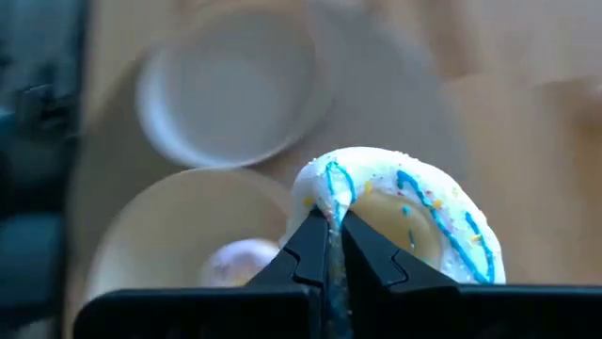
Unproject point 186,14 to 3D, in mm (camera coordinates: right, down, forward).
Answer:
(-137, -181, 351)

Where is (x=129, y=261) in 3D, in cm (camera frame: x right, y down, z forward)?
(-15.1, 7.8, 26.1)

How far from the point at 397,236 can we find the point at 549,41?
255mm

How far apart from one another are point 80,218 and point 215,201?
16.9cm

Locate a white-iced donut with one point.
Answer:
[404, 226]

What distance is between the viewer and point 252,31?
31.4cm

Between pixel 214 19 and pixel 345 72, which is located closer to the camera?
pixel 345 72

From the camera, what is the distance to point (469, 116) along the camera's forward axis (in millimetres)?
250

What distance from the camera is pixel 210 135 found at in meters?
0.292

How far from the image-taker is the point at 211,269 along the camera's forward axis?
25.2 centimetres

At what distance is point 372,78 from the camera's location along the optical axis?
275 millimetres

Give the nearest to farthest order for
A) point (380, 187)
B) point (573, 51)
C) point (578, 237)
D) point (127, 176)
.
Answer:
point (380, 187) < point (578, 237) < point (573, 51) < point (127, 176)

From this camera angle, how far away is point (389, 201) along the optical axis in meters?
0.109

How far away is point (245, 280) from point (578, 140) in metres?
0.272

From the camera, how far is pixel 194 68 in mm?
318

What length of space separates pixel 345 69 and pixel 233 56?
0.117 metres

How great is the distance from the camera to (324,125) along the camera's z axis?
0.897ft

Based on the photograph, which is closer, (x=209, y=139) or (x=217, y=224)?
(x=217, y=224)
